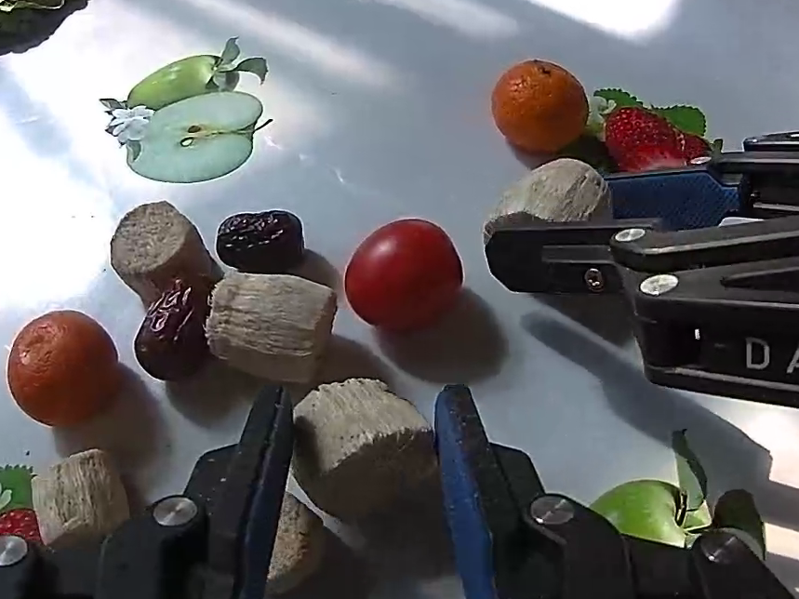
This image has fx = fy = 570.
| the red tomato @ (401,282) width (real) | 3 centimeters |
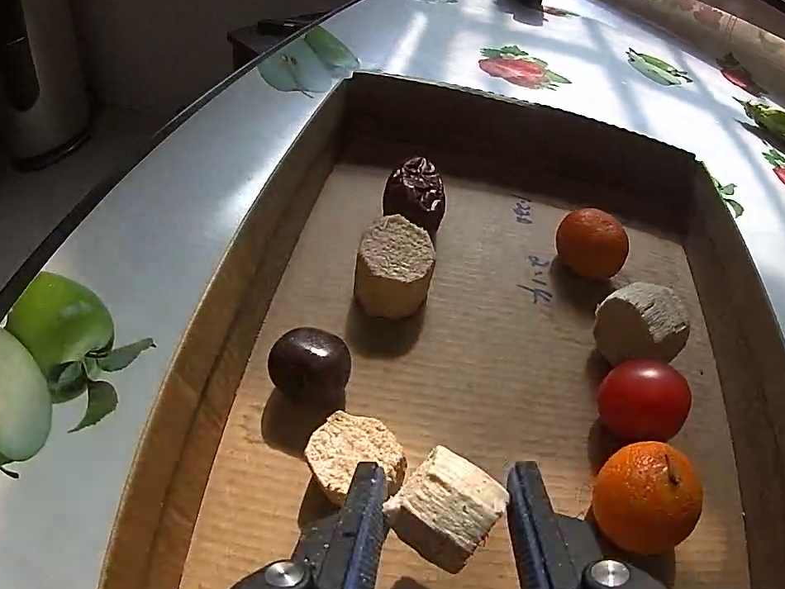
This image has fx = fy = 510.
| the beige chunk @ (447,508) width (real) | 2 centimeters |
